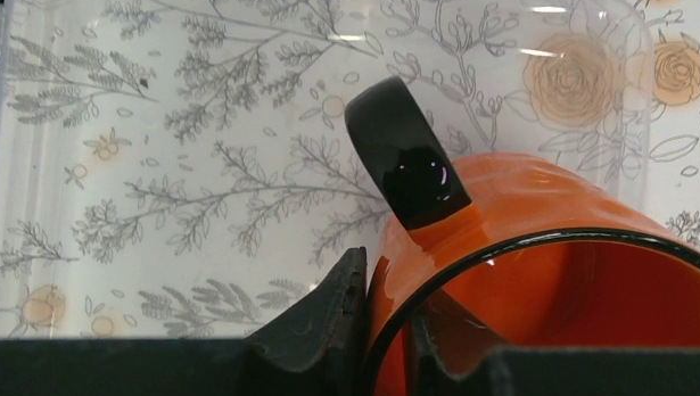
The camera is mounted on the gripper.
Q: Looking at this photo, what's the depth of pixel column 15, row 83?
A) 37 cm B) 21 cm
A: B
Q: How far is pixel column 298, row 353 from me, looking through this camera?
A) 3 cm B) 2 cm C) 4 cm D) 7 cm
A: D
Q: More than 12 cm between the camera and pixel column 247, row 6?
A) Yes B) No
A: A
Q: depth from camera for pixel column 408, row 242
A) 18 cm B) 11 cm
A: B
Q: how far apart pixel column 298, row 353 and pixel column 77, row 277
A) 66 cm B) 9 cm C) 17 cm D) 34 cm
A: C
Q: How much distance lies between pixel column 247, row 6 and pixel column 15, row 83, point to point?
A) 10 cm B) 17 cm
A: A
